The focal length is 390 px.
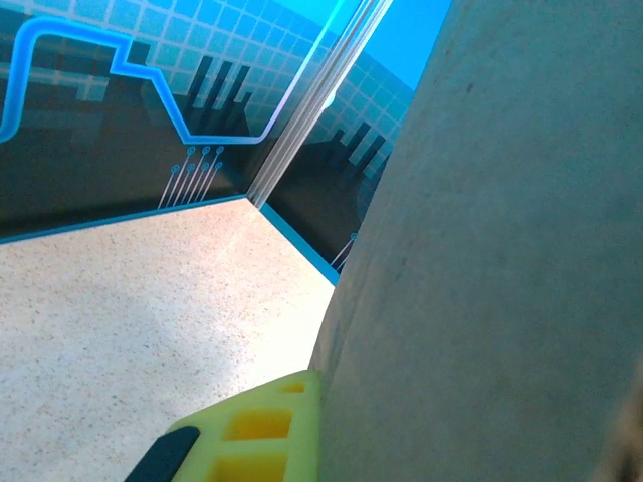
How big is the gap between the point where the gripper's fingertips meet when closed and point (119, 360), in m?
0.47

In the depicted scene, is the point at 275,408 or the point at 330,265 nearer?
the point at 275,408

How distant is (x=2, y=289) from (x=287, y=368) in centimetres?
39.1

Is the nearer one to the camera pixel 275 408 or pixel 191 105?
pixel 275 408

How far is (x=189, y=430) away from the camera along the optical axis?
6.1cm

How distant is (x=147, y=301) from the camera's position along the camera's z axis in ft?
1.85

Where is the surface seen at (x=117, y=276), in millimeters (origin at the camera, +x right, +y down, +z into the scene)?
(-297, 53, 565)

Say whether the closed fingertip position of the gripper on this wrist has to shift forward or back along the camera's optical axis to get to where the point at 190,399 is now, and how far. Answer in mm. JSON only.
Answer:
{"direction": "forward", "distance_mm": 402}

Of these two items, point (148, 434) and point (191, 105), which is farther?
point (191, 105)

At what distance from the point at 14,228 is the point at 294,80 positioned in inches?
20.84

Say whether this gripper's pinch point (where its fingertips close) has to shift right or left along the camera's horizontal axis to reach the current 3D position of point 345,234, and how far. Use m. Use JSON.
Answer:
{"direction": "right", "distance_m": 0.053}

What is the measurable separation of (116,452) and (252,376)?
20.3 cm

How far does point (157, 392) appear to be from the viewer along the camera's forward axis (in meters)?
0.48

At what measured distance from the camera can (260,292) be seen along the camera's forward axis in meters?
0.71

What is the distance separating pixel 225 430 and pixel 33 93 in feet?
1.67

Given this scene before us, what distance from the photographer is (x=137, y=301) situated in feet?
1.82

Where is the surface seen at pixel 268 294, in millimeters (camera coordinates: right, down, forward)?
(-97, 100, 723)

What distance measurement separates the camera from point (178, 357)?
528mm

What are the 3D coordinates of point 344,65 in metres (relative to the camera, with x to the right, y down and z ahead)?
(0.046, -0.356, 0.794)

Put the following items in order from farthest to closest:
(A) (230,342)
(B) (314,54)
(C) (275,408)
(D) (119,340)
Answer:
(B) (314,54) → (A) (230,342) → (D) (119,340) → (C) (275,408)

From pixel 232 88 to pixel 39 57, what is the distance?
29.7 centimetres

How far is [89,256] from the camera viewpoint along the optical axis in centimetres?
56.3

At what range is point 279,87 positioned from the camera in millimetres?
748

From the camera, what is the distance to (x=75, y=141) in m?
0.50

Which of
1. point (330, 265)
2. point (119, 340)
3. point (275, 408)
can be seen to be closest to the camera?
point (275, 408)

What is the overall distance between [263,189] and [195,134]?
29.7 cm

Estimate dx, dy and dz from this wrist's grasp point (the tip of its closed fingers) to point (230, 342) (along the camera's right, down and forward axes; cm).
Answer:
(-14.0, 12.2, 50.1)
